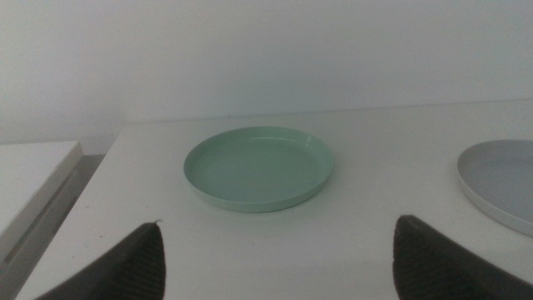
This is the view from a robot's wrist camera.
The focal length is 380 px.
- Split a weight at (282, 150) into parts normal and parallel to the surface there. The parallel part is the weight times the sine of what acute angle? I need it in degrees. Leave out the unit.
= 2
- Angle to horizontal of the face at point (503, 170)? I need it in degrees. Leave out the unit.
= 1
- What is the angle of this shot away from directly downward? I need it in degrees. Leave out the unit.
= 61
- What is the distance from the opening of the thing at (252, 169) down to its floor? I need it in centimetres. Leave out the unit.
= 1.6
